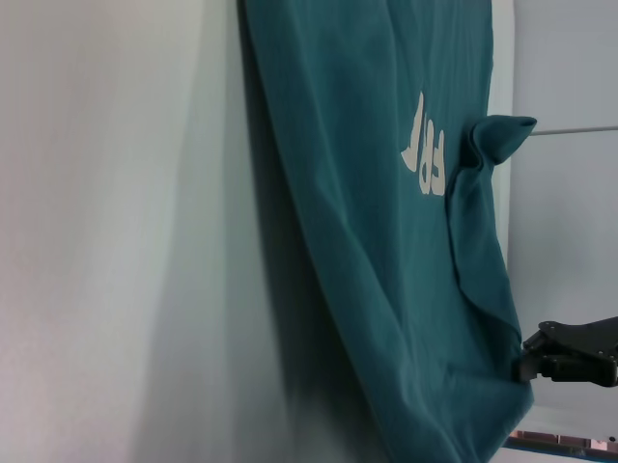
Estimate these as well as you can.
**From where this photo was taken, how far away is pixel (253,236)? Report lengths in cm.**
19.1 centimetres

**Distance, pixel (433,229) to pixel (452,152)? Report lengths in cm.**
8.4 centimetres

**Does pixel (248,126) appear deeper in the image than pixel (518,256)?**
nope

